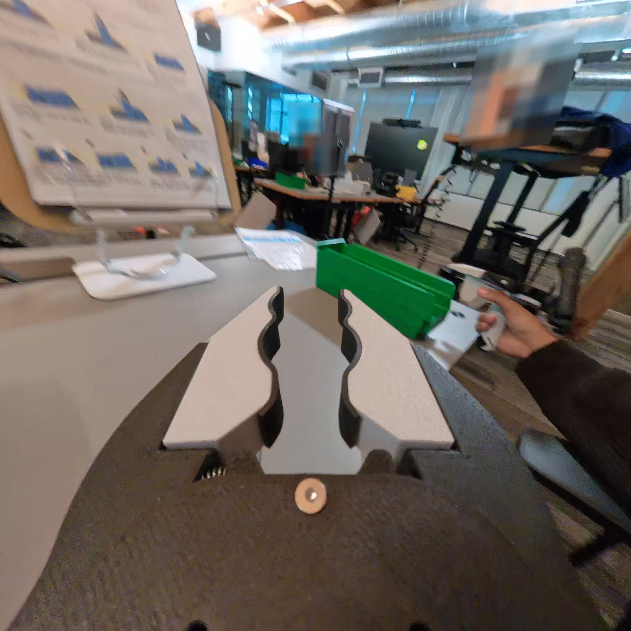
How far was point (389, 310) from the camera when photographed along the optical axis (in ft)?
1.703

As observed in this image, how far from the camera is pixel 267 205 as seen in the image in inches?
111.69

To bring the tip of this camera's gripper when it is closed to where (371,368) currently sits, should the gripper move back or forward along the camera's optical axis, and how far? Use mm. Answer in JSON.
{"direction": "back", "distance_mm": 69}

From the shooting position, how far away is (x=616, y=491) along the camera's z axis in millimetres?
260

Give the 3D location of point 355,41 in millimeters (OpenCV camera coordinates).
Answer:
(705, -4872, 4714)

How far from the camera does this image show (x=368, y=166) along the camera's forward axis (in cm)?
384.5

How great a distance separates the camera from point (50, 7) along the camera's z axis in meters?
0.356

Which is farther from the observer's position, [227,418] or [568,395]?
[568,395]

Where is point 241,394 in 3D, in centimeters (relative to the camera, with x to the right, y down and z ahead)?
(-2.1, 2.2, 7.5)

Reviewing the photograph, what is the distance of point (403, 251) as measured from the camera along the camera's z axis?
155.55 inches

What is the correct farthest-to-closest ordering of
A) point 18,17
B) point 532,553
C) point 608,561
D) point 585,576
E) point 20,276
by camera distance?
1. point 608,561
2. point 585,576
3. point 20,276
4. point 18,17
5. point 532,553

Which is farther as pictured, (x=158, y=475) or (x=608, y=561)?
(x=608, y=561)

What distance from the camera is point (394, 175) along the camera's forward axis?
3.641 meters

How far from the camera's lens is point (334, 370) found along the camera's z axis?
400 mm

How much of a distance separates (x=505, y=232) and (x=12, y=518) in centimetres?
235.6

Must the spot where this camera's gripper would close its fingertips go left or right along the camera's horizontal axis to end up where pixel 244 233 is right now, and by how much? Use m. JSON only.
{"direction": "left", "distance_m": 0.243}

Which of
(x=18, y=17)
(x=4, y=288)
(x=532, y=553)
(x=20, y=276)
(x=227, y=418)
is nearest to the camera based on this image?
(x=532, y=553)

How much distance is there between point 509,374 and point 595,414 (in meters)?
1.723

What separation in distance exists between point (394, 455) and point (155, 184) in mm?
533

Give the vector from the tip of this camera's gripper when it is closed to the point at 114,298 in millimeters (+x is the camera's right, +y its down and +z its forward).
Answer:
(-351, -14, 308)

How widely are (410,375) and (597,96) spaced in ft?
24.573

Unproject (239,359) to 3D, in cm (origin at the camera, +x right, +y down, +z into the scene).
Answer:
(-2.5, 1.4, 8.6)

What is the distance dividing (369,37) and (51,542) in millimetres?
6619

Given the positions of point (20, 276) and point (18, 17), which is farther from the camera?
point (20, 276)

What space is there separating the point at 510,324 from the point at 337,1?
665.3 cm

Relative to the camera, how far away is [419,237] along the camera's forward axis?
4.970m

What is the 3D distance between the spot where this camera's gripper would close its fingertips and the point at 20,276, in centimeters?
61.5
